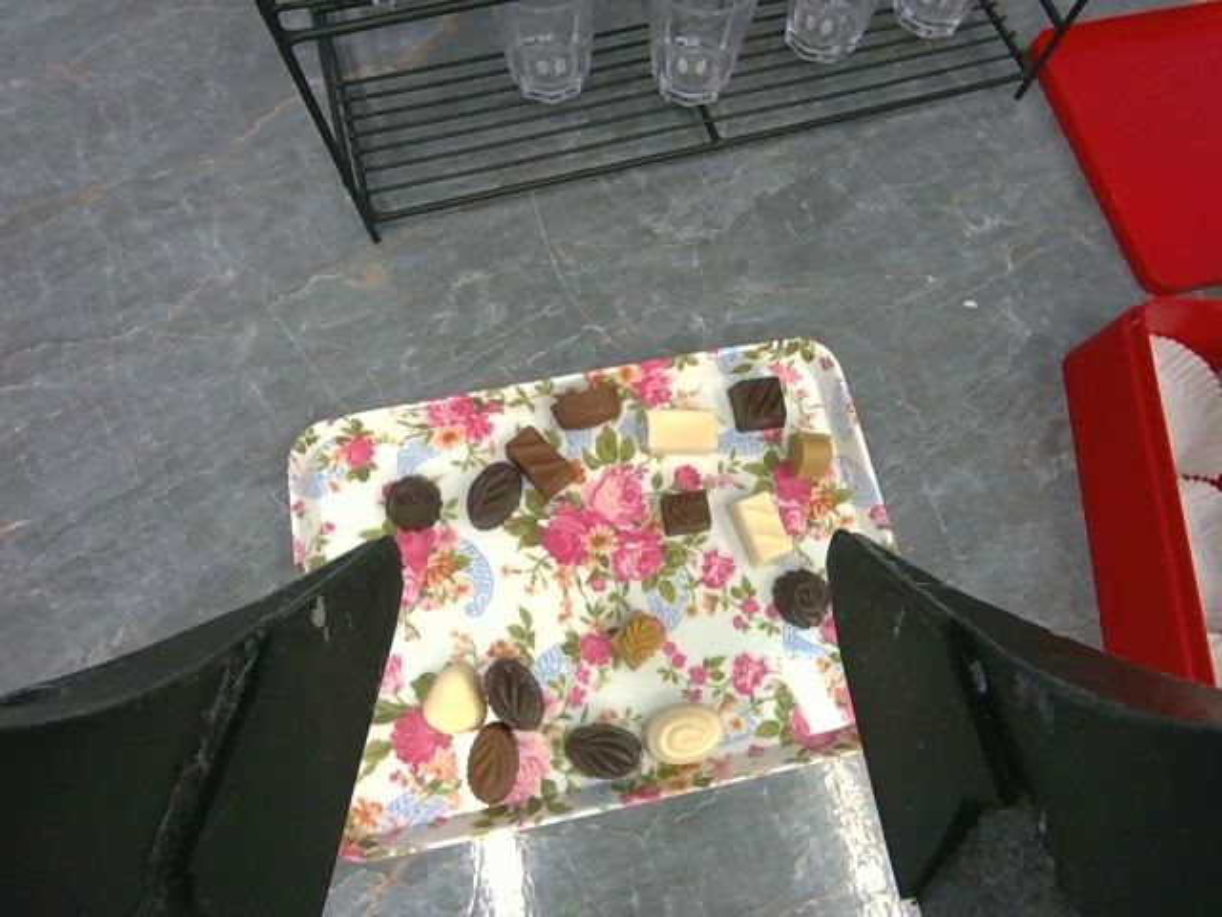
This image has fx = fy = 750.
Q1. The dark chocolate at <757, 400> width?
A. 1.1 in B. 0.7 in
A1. A. 1.1 in

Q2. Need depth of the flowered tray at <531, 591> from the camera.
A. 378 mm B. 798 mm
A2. A. 378 mm

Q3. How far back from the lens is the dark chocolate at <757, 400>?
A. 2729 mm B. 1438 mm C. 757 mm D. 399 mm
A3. D. 399 mm

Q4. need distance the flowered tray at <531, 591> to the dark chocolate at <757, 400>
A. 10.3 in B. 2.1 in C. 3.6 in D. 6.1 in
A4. D. 6.1 in

